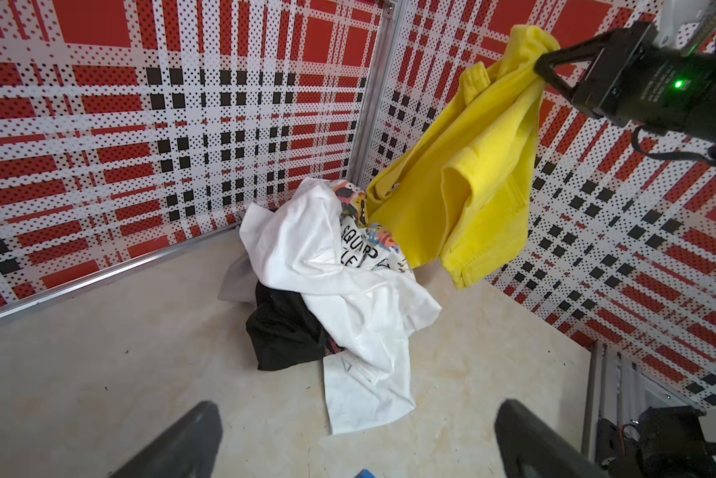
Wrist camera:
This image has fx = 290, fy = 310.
**Question:** I'm aiming for the black garment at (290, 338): left or right from here?
**Answer:** left

**Question:** Estimate how much forward motion is left before the fingertips come level with the black garment. Round it.
**Answer:** 23 cm

